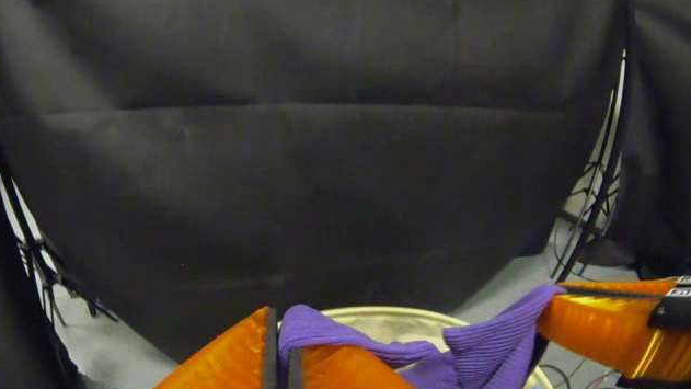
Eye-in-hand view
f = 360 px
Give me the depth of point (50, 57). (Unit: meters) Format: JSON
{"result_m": 0.331}
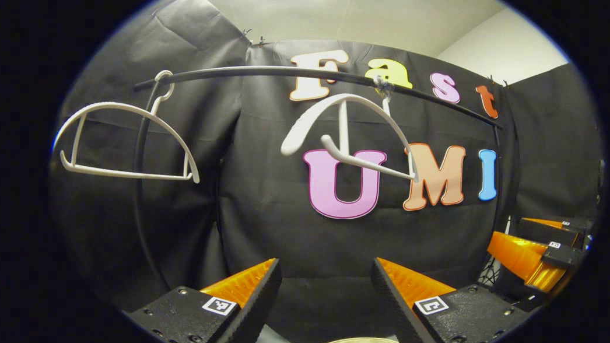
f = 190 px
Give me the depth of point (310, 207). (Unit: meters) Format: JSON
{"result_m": 0.672}
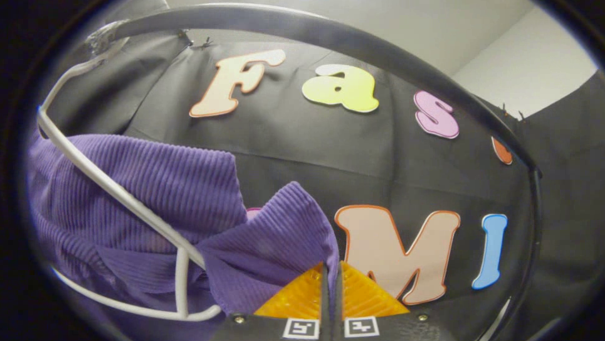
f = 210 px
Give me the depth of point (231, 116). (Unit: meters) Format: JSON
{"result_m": 0.503}
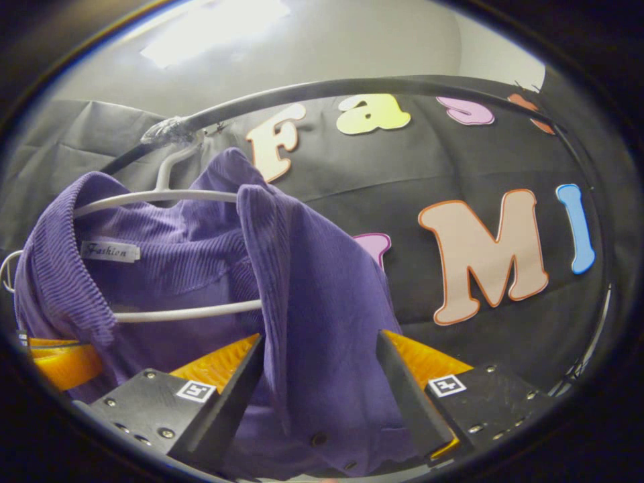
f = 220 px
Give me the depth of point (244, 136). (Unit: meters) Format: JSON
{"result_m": 0.742}
